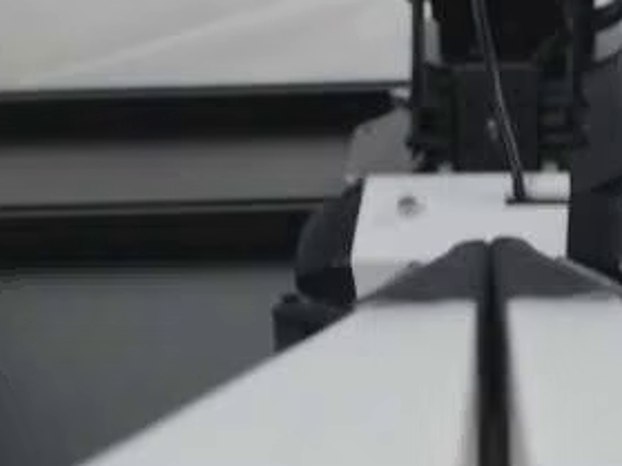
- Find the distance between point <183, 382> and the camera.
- 66.2 cm from the camera.
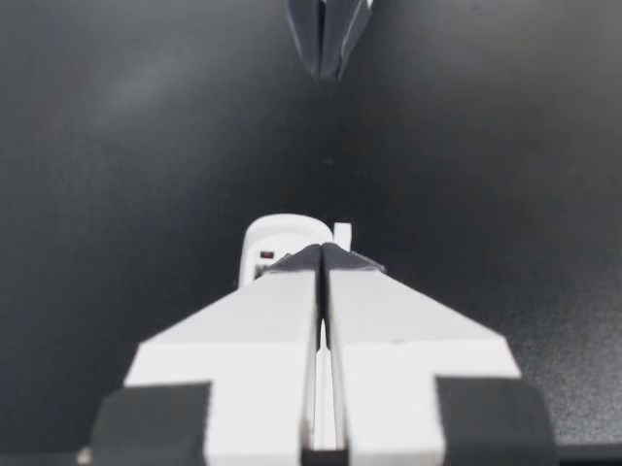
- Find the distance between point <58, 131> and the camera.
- 35.7 cm from the camera.
